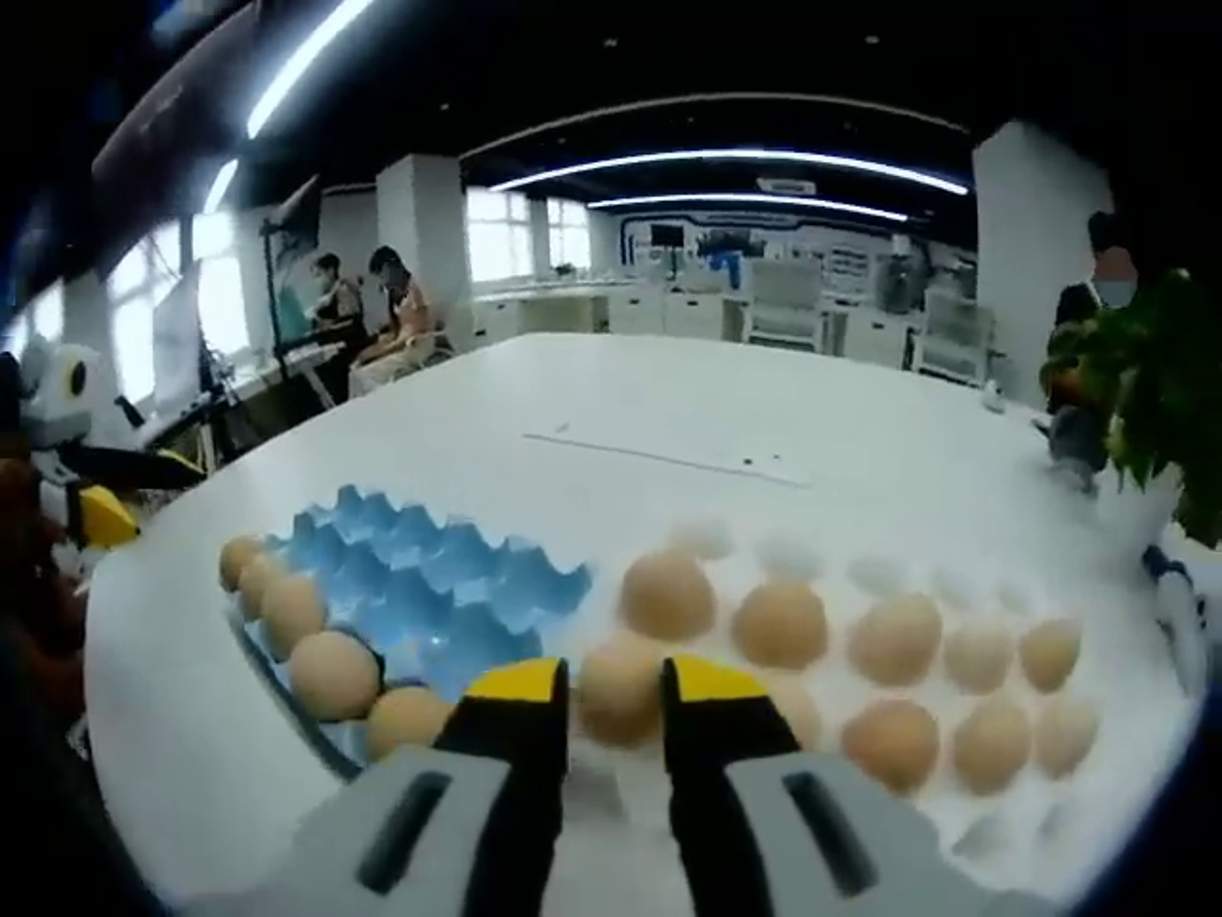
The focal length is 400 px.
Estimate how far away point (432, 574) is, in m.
0.192
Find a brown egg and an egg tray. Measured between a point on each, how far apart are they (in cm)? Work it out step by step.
Brown egg: at (669, 602), depth ≈ 15.6 cm
Egg tray: at (447, 602), depth ≈ 17.8 cm
Gap across the image ≈ 10.5 cm
Depth gap = 17.8 − 15.6 = 2.2 cm
Distance = √(gap across the image² + depth gap²) = √(10.5² + 2.2²) = 10.7 cm
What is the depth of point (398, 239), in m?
3.180
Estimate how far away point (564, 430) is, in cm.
43.0
